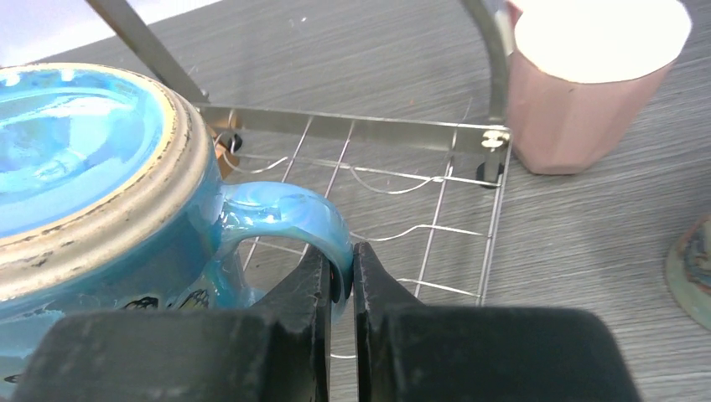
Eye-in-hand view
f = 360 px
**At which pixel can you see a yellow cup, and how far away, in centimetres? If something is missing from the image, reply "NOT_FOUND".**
NOT_FOUND

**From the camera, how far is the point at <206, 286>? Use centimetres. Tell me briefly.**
From the lens, the point at <206, 286> is about 10.5 centimetres away.

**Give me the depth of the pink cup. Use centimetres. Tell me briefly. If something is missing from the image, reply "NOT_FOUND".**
The camera is separated from the pink cup by 20.9 centimetres.

